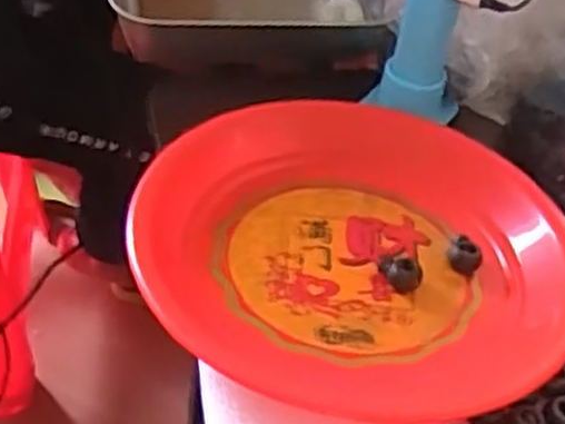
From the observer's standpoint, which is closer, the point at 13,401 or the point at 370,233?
the point at 370,233

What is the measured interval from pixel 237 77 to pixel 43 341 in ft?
2.748

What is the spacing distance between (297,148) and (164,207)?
10.6 centimetres

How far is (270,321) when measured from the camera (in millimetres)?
431

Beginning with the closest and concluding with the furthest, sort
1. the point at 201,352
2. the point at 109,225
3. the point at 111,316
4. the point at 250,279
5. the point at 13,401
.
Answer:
the point at 201,352 → the point at 250,279 → the point at 109,225 → the point at 13,401 → the point at 111,316

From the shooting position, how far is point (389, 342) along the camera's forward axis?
1.410ft

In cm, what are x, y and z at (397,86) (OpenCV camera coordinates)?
(7.3, -7.9, 55.9)

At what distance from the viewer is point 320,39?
1.899 feet

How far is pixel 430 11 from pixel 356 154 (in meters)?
0.097

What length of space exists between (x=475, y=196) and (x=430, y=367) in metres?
0.123

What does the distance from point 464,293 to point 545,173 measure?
0.344 ft

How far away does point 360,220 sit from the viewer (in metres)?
0.493

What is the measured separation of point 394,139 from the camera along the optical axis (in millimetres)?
527

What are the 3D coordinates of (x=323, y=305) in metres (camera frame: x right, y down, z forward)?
(0.021, 0.047, 0.442)

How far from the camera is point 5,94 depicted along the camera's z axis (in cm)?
85.3

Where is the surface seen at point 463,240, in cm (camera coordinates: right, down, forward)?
(9.7, 1.6, 47.5)

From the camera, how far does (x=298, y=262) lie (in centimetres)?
45.8

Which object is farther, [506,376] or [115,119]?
[115,119]

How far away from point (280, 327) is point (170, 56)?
0.765ft

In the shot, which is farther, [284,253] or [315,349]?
[284,253]

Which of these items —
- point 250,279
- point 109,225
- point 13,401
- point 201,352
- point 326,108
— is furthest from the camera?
point 13,401

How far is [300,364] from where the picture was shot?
1.324 feet

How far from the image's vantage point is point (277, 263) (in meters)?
0.459
